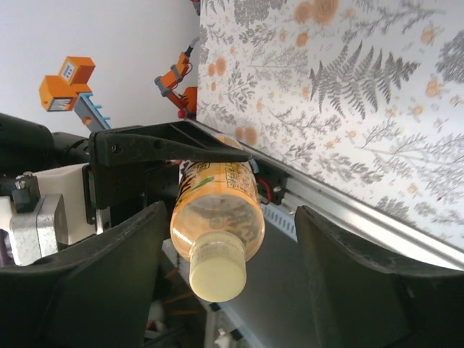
Compute the distance from the fingertips to the bottle. (Unit: centimetres) Answer: 2.9
Relative to my fingertips, how far to the side is the pale yellow cap seen at column 218, row 271? (Unit: centimetres) Positive means right. Answer: -0.6
